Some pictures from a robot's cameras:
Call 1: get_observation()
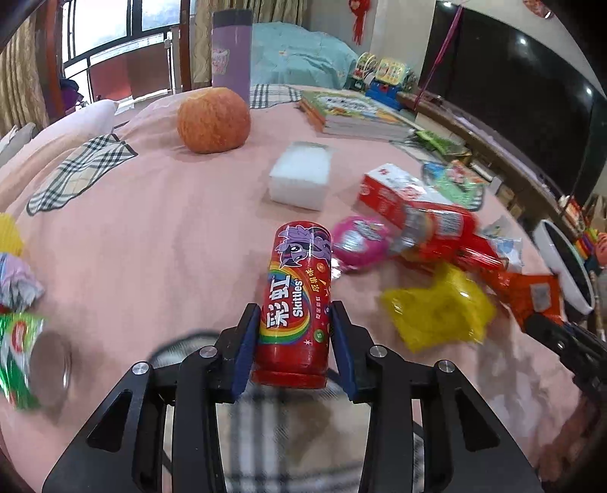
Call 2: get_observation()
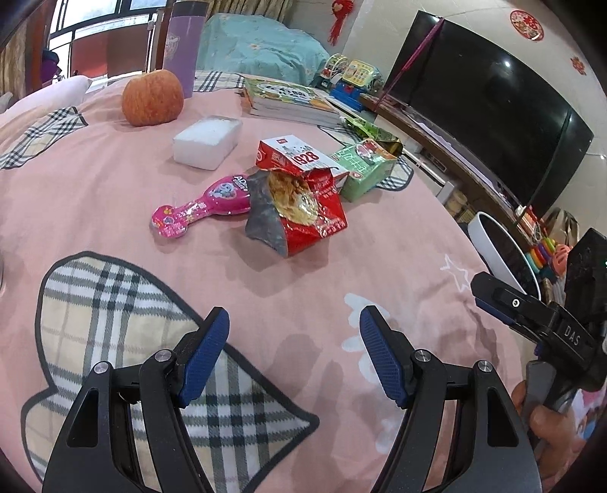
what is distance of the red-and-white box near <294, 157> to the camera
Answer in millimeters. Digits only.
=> 213
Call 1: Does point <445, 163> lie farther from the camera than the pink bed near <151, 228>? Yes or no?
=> Yes.
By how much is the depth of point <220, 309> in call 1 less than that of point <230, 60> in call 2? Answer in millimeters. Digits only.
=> 1034
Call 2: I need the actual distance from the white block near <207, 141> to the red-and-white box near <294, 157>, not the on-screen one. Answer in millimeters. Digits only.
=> 83
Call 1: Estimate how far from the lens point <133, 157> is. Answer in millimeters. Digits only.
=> 234
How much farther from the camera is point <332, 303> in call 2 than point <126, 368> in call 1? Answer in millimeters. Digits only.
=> 56
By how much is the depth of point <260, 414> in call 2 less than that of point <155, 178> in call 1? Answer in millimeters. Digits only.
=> 111
